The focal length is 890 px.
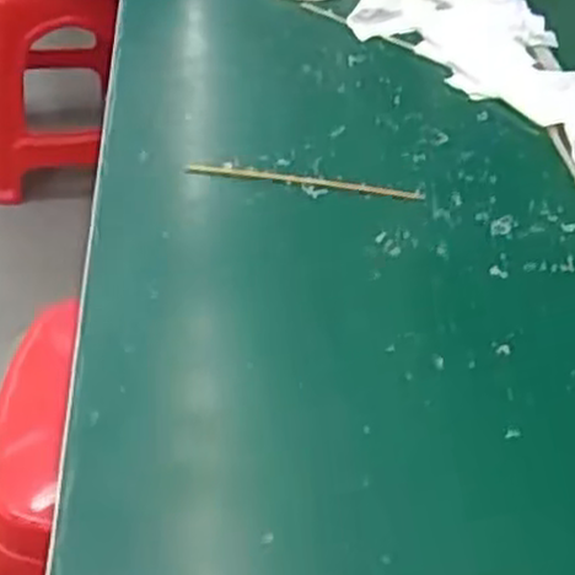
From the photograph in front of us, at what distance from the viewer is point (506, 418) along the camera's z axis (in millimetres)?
427

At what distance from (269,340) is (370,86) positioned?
28.8 cm

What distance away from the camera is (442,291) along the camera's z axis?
49.1 centimetres

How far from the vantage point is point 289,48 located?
69.7cm

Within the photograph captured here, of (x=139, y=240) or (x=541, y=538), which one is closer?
(x=541, y=538)

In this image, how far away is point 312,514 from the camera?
1.213 feet

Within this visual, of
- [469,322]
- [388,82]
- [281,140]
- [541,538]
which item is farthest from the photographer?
[388,82]

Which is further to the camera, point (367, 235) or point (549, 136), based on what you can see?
point (549, 136)

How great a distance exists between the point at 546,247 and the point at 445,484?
198 mm

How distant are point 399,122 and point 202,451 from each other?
322 millimetres

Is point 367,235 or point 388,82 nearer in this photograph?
point 367,235

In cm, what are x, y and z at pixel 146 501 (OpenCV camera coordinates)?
(-5.7, 8.7, 36.4)

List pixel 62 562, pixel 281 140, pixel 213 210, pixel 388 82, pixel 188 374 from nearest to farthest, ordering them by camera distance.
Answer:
pixel 62 562
pixel 188 374
pixel 213 210
pixel 281 140
pixel 388 82

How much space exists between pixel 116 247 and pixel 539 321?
0.236 meters

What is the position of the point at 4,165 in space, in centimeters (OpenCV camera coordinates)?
(-56.3, -24.2, 172.7)

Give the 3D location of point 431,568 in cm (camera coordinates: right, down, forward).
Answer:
(5.6, 11.0, 36.0)

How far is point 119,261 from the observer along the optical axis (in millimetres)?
496

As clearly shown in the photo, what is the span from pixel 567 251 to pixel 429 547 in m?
0.235

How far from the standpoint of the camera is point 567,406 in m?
0.439

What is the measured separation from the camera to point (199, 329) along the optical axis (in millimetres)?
448

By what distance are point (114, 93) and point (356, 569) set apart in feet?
1.230

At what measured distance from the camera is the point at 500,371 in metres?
0.447

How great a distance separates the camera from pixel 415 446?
1.338 feet
